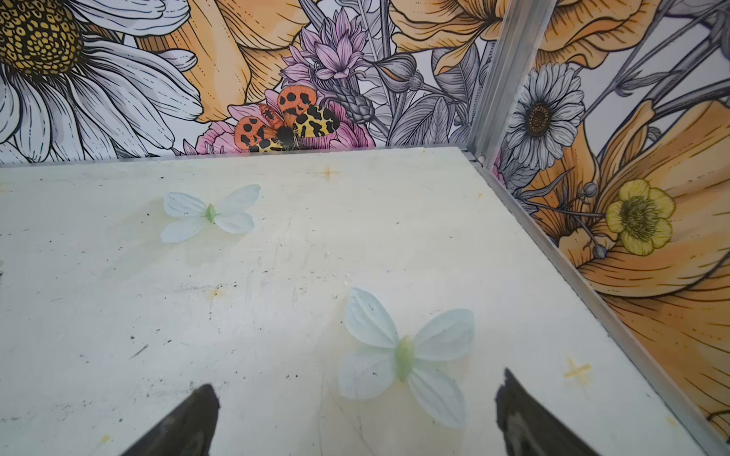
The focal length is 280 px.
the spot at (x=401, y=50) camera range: 14.9 inches
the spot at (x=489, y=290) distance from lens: 9.8 inches
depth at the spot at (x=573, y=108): 12.8 inches
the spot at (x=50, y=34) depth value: 11.9 inches
